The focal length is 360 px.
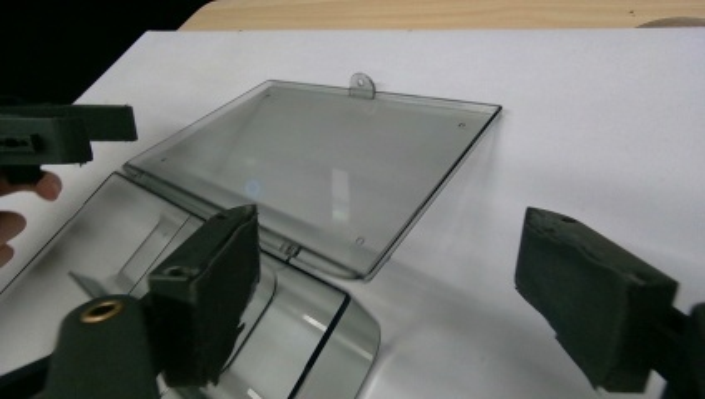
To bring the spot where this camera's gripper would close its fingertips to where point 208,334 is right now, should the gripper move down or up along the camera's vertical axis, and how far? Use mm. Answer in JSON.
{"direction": "down", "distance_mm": 17}

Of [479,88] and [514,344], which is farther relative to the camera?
[479,88]

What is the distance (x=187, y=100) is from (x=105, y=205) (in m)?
0.115

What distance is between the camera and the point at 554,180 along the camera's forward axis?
157mm

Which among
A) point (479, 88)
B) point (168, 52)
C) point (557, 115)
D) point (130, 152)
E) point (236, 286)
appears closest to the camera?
point (236, 286)

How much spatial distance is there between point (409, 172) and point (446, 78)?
0.070m

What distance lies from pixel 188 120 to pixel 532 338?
0.298 m

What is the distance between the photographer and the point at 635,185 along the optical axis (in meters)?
0.143

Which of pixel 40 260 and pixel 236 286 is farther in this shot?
pixel 40 260

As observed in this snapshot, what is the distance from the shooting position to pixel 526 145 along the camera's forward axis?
171 mm

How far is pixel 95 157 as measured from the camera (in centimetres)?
34.0

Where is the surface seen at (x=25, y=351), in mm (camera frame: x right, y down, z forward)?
(-206, 96, 228)

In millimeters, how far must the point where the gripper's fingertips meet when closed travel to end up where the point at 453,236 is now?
61

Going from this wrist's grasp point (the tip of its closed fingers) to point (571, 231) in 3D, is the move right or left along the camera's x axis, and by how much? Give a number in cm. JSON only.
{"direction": "right", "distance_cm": 3.8}

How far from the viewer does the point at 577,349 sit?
7.4 centimetres

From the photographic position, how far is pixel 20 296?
26.2cm

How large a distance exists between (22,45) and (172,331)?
2.182 ft

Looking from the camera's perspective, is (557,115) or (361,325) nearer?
(361,325)

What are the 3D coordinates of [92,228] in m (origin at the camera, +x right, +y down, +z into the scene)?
(-0.198, 0.021, 0.274)

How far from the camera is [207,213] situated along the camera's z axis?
6.31 inches

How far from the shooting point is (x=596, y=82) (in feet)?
0.576

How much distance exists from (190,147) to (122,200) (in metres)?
0.066

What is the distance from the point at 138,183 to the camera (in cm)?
19.8

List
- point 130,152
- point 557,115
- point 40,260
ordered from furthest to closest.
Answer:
point 130,152 → point 40,260 → point 557,115

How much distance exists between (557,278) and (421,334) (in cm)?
7.6

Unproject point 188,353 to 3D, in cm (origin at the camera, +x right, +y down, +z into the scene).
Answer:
(-2.9, 2.8, 6.5)

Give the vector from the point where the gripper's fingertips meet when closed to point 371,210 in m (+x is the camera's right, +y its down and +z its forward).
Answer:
(0.002, -0.003, 0.073)
